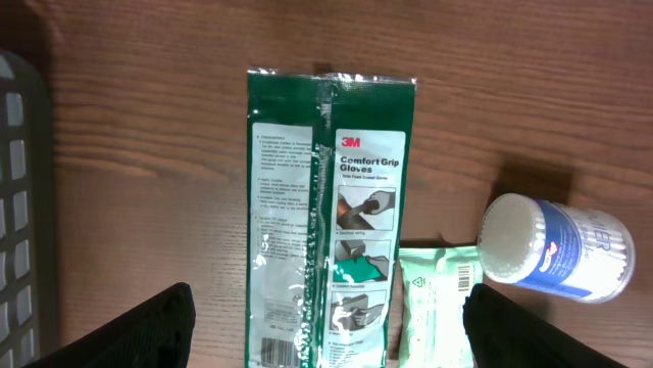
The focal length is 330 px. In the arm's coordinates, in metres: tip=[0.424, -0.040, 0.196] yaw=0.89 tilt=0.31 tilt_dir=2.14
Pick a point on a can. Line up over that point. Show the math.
Can: at (556, 248)
Where the gripper would land: (305, 188)
Gap right in the image ≈ 0.184 m
Gap up in the image ≈ -0.036 m
Image right, in the arm's axes = (cos(yaw), sin(yaw)) = (cos(0.89), sin(0.89)) = (0.629, 0.777)
Image up, in the arm's axes = (-sin(yaw), cos(yaw)) = (-0.777, 0.629)
Move = gap right × image right + gap up × image up = 0.184 × (0.629, 0.777) + (-0.036) × (-0.777, 0.629) = (0.144, 0.120) m
Goal = tip + move = (0.424, -0.040) + (0.144, 0.120) = (0.568, 0.080) m
Length of the move = √(0.144² + 0.120²) = 0.187 m
Lined up before the move (within 0.02 m)? 0.187 ≥ 0.02, so no
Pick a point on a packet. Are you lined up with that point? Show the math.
Packet: at (330, 122)
Where the gripper would land: (305, 188)
Gap right in the image ≈ 0.021 m
Gap up in the image ≈ 0.055 m
Image right, in the arm's axes = (cos(yaw), sin(yaw)) = (cos(0.89), sin(0.89)) = (0.629, 0.777)
Image up, in the arm's axes = (-sin(yaw), cos(yaw)) = (-0.777, 0.629)
Move = gap right × image right + gap up × image up = 0.021 × (0.629, 0.777) + 0.055 × (-0.777, 0.629) = (-0.030, 0.051) m
Goal = tip + move = (0.424, -0.040) + (-0.030, 0.051) = (0.394, 0.011) m
Length of the move = √((-0.030)² + 0.051²) = 0.059 m
Lined up (within 0.02 m)? 0.059 ≥ 0.02, so no
